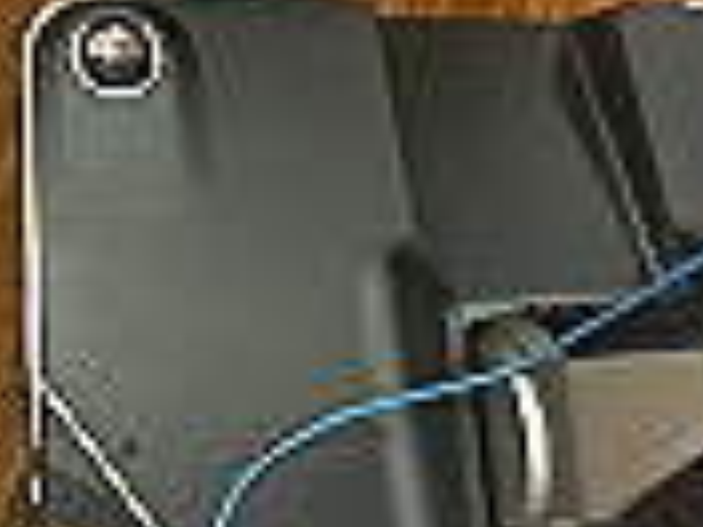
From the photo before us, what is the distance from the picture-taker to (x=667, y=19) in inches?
22.44

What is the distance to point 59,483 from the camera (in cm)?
37.3

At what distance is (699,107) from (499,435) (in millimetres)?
326

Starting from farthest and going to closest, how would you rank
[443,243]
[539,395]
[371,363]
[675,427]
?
[443,243]
[371,363]
[539,395]
[675,427]

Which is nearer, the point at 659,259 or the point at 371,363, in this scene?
the point at 371,363

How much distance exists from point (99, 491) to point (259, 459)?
0.274 ft

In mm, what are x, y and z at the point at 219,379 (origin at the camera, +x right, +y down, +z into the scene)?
(-73, 64, 398)

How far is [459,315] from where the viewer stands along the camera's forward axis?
0.414 metres

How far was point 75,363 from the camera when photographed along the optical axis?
1.272 feet

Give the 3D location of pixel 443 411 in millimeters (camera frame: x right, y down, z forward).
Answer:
(50, 82, 397)

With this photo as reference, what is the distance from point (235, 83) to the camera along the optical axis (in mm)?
458

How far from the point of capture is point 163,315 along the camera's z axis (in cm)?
40.4

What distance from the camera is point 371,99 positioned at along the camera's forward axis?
0.476 meters

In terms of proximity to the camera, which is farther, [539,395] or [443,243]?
[443,243]

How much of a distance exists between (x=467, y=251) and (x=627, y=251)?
12.8 centimetres

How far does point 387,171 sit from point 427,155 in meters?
0.058

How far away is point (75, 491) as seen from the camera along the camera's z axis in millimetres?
373

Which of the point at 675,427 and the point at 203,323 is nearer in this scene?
the point at 675,427

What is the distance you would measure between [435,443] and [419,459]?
0.012 meters

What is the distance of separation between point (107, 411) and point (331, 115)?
225 mm

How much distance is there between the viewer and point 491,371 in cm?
37.2

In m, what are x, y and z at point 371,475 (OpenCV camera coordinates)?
(0.011, 0.113, 0.384)

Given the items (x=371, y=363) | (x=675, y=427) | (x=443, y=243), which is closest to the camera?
(x=675, y=427)
